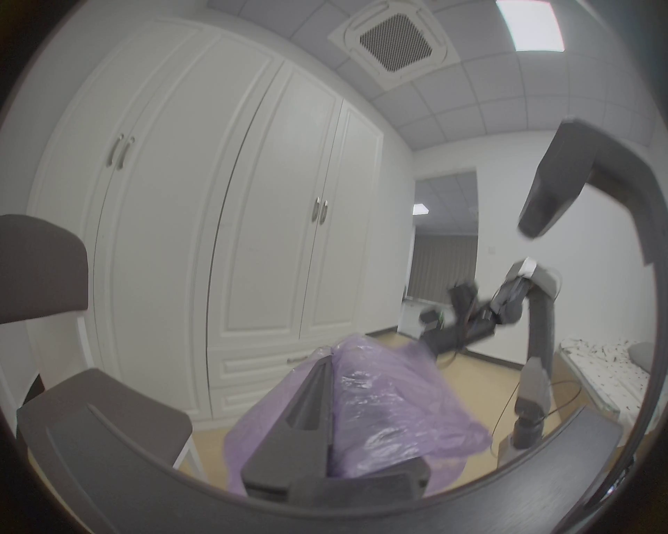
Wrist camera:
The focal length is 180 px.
In this image, the depth of pixel (198, 254) is roughly 50.1 centimetres.
The camera sees pixel (377, 309) at a depth of 217.9 centimetres.
Pixel (386, 294) is at a depth of 228.4 centimetres.
Along the camera's viewing axis, pixel (291, 281) is 74.4 centimetres out.
Pixel (291, 281) lies at a distance from pixel (198, 254) of about 37.0 centimetres.
In camera coordinates, pixel (284, 174) has a depth of 66.5 centimetres.
Along the camera's viewing axis, pixel (174, 325) is 45.8 centimetres out.
The distance from the camera to pixel (236, 114) is 49.4 centimetres.
